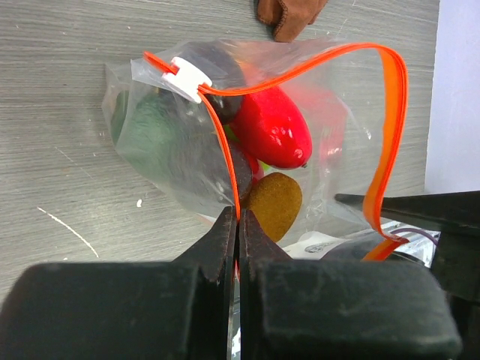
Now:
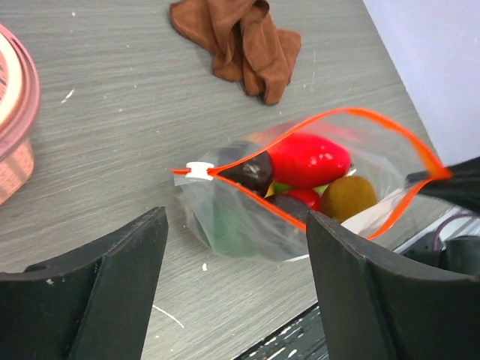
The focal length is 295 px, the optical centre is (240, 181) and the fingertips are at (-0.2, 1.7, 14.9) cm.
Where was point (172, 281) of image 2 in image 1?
[97, 208]
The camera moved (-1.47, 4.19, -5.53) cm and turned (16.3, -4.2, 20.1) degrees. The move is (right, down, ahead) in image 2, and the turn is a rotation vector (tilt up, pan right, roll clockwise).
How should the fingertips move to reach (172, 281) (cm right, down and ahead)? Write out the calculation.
Same point in image 1: (97, 208)
Lens distortion: small
With the camera's turn undone = (97, 208) rotated by (-16.3, 4.2, -20.1) degrees = (145, 342)
Parallax in y = 342 − 281 = 61 px
Pixels from centre = 342 − 181 = 161 px
Depth = (focal length × move down − pixels from centre × move ahead) ÷ parallax = (295 × 4.19 − 161 × (-5.53)) ÷ 61 = (1236.05 − (-890.33)) ÷ 61 = 2126.38 ÷ 61 = 34.9 cm
Right of the camera ≈ -8.1 cm
Down from the camera ≈ 12.0 cm
Offset = (right, down, depth) − fingertips = (-8.1, 12.0, 34.9) − (-0.2, 1.7, 14.9) = (-7.9, 10.3, 20.0) cm
Between the fingers? no
